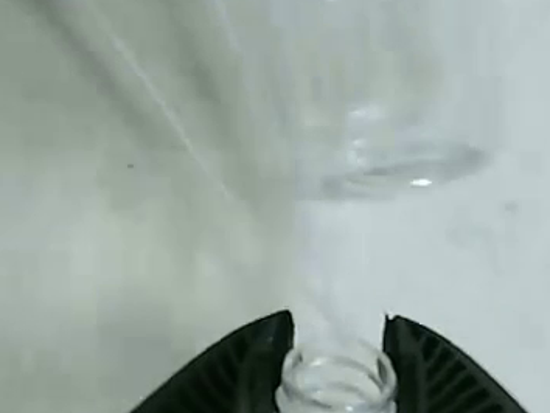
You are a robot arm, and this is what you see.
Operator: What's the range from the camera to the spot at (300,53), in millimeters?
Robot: The camera is 157 millimeters from the spot at (300,53).
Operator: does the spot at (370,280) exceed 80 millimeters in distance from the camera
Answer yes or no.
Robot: yes
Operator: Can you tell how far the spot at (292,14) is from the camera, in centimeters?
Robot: It's about 15.4 centimeters away.
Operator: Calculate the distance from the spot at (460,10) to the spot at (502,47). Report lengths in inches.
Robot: It comes to 0.5 inches.
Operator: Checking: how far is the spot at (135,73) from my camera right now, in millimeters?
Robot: Depth: 160 millimeters.
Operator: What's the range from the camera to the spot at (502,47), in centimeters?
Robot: Its depth is about 15.5 centimeters.
